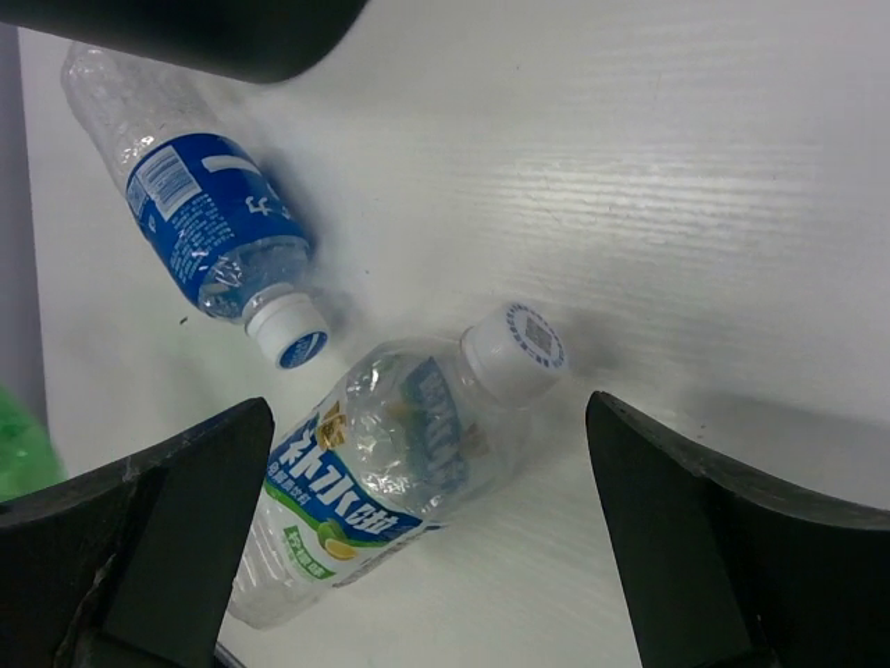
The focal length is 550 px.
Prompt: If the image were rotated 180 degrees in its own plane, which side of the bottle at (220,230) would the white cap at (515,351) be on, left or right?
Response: left

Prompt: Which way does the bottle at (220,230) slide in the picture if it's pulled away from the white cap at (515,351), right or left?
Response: left

